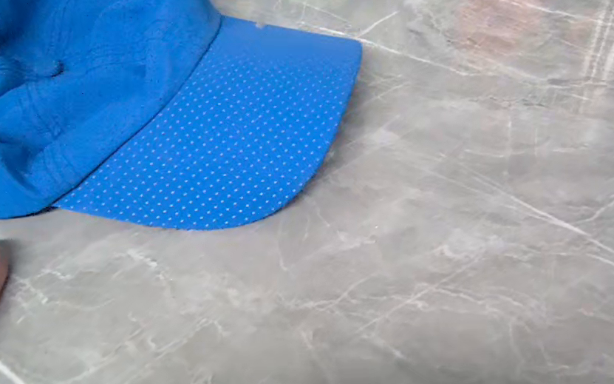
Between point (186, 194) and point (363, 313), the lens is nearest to point (363, 313).
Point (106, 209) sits 252 mm from the camera.
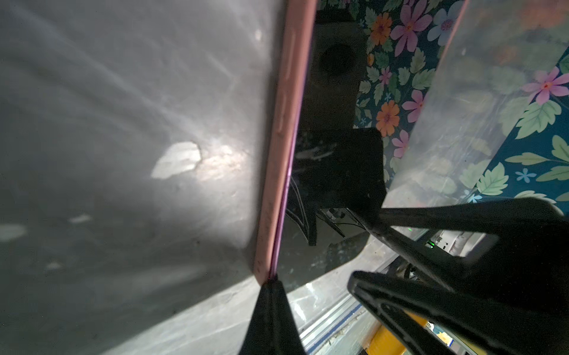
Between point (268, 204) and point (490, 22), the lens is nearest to point (268, 204).
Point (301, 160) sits 79 mm from the camera.
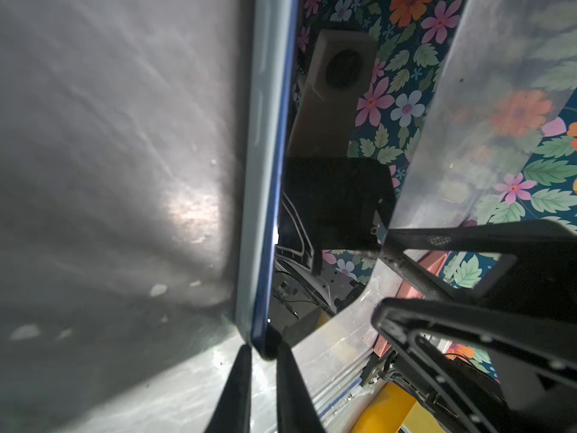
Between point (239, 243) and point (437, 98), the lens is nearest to point (239, 243).
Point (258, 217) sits 70 mm from the camera.
